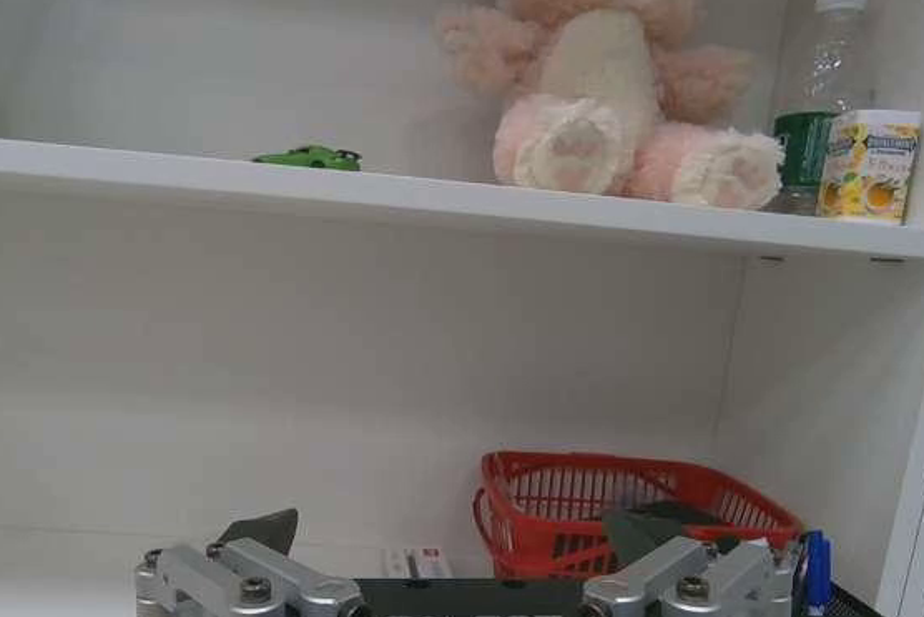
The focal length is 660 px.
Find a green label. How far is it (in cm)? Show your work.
Location: (801, 133)
Endpoints: (805, 113), (805, 185)
Size in the image = 185 - 113 = 72 px
Actual size ≈ 5.3 cm
Depth = focal length × actual size / size in the image = 660 × 5.3 / 72 = 48.6 cm
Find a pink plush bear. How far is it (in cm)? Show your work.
Location: (579, 42)
Endpoints: (469, 85), (747, 85)
Size in the image = 747 - 469 = 278 px
Actual size ≈ 22.0 cm
Depth = focal length × actual size / size in the image = 660 × 22.0 / 278 = 52.2 cm
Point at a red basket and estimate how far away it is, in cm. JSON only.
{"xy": [542, 488], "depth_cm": 66.7}
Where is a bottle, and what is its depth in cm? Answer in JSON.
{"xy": [826, 72], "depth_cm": 48.7}
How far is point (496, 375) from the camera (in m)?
0.652
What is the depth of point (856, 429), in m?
0.486
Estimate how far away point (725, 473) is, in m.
0.660
